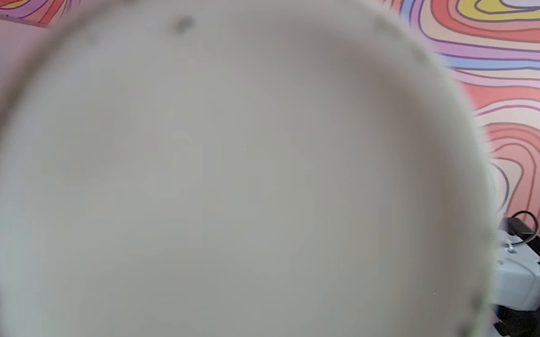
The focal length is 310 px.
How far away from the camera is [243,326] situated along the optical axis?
84 mm

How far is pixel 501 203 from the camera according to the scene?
0.671m

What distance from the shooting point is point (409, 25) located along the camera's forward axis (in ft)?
2.048

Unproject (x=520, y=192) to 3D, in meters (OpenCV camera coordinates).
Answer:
(0.475, 0.037, 0.660)

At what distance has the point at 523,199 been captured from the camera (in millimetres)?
662

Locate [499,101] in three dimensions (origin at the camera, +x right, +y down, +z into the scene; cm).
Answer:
(42.8, -12.3, 62.8)

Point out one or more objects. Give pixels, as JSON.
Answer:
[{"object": "white mug", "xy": [234, 191]}]

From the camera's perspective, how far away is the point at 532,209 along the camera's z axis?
0.664 meters

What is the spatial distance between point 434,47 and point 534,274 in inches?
16.92

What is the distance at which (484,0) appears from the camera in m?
0.592

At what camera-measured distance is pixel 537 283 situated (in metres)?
0.345

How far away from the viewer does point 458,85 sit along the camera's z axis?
0.631 meters
